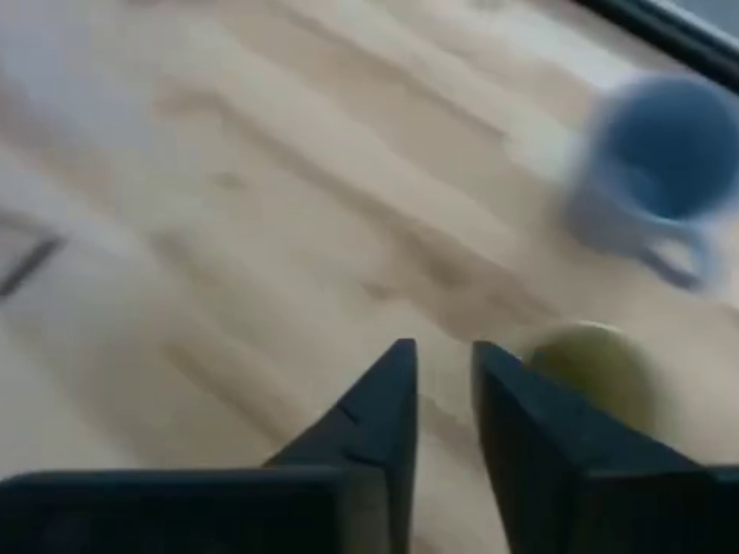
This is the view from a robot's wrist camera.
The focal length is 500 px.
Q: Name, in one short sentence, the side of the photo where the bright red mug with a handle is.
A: The mug with a visible handle is blue, not bright red, and it's on the right side.
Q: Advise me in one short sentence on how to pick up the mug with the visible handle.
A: Grip it by the handle or the rim and keep it upright in case there's something inside.
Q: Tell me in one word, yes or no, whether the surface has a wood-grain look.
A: Yes
Q: Please determine whether the lavender mug at (675,154) is closer to the camera than the spot at pixel (473,197).
A: yep
Q: How far from the camera would you say the spot at pixel (373,186) is?
A: about 37.6 centimetres
Q: Does the spot at pixel (90,440) lie beyond 10 centimetres of the camera?
A: yep
Q: Please determine how far apart the spot at pixel (90,440) and the lavender mug at (675,154) are.
A: about 44.1 centimetres
